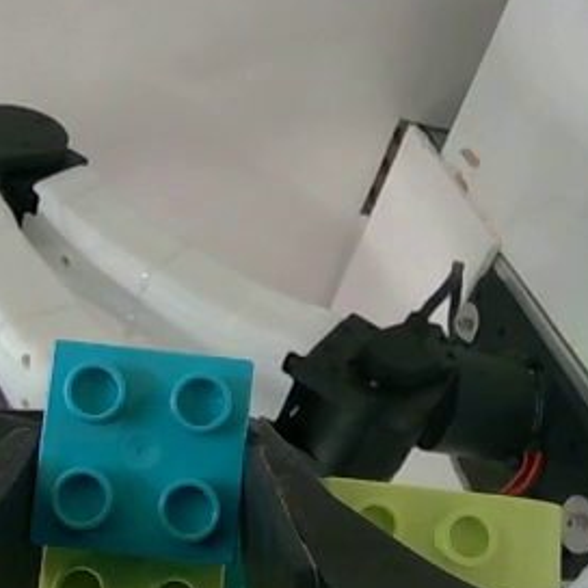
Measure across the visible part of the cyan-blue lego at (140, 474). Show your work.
Physical size ≈ 3.2 cm
Edges: (132, 553), (153, 351)
Apparent size = √((153 − 132)² + (553 − 351)²) = 203 px
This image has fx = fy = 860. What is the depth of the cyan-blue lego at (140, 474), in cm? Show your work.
Distance from the camera = focal length × physical size ÷ apparent size = 860 × 3.2 ÷ 203 = 13.6 cm
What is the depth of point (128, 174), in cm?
72.6
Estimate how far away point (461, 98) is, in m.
0.718
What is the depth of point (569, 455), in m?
0.451
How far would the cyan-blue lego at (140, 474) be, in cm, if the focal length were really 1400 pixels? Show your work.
Distance from the camera = focal length × physical size ÷ apparent size = 1400 × 3.2 ÷ 203 = 22.1 cm
